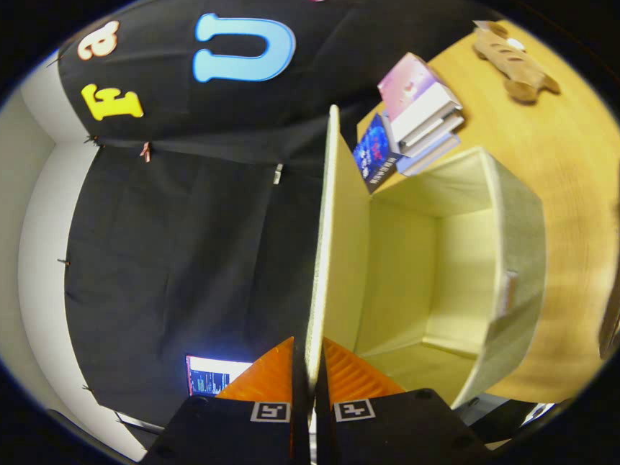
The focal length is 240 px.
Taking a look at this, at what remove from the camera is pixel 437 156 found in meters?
0.41

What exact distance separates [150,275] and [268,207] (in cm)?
62.8

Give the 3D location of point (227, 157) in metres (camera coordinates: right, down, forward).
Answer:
(-0.393, -0.412, 1.033)

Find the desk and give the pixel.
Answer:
(575, 153)

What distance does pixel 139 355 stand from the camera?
70.1 cm

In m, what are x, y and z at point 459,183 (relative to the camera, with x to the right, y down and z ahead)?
(0.177, -0.069, 0.236)

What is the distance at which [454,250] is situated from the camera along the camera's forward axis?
0.34m

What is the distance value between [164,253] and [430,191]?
978 millimetres

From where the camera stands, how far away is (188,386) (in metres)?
0.72

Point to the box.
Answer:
(518, 262)

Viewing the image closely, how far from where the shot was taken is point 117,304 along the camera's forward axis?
728 mm

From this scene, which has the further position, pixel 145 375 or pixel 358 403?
pixel 145 375

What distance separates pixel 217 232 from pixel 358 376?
96.5 centimetres

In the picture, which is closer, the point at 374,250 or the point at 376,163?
the point at 374,250

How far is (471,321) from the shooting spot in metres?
0.27

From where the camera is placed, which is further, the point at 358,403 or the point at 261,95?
the point at 261,95

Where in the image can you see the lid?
(338, 247)

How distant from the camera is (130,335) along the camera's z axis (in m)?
0.71

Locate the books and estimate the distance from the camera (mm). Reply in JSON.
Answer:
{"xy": [417, 118], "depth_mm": 346}

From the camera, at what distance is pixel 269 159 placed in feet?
3.52

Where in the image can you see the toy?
(514, 60)

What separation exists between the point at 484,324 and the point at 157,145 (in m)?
1.37
